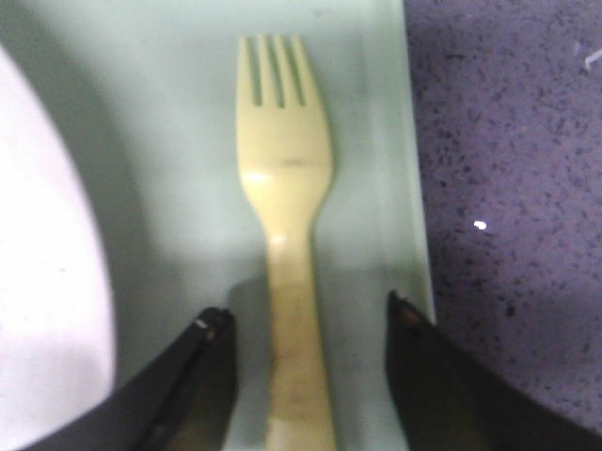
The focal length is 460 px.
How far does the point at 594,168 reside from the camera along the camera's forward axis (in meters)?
0.14

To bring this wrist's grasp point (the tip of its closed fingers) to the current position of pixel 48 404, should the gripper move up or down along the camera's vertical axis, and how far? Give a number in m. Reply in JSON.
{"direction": "down", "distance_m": 0.018}

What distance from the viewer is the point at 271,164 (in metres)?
0.12

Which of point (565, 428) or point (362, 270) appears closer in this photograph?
point (565, 428)

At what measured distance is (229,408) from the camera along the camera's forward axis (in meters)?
0.12

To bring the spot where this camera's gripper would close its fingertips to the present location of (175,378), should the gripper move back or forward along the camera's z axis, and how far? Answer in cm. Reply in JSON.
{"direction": "back", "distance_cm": 3.5}

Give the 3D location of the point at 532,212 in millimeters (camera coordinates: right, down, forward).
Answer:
(71, -1, 141)

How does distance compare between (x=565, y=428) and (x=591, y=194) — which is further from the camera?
(x=591, y=194)

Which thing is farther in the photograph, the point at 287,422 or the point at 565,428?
the point at 287,422

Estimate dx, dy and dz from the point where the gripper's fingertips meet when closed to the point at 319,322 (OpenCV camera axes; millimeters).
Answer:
(3, -1, 17)

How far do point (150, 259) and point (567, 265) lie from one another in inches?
4.92

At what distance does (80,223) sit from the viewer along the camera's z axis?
0.383 feet

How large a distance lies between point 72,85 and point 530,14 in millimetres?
138

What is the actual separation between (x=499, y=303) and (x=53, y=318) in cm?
12.6

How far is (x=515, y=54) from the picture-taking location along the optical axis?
0.14 m

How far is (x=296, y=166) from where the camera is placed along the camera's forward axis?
4.96 inches

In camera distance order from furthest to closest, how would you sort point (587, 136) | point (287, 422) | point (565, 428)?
point (587, 136)
point (287, 422)
point (565, 428)

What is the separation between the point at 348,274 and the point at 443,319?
31 millimetres

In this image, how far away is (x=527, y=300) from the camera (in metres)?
0.14

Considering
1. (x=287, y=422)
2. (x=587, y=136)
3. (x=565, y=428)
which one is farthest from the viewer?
(x=587, y=136)

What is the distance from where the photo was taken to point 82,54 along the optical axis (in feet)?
0.43

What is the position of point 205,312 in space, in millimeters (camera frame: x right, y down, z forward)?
(-22, 24, 111)

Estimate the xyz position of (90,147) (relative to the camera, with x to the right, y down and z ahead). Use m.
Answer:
(-0.058, -0.019, 0.131)

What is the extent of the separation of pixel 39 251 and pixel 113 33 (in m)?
0.06

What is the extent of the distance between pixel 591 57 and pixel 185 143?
128 mm

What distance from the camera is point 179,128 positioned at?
0.13 m

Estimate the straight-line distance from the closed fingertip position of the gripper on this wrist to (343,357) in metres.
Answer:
0.02
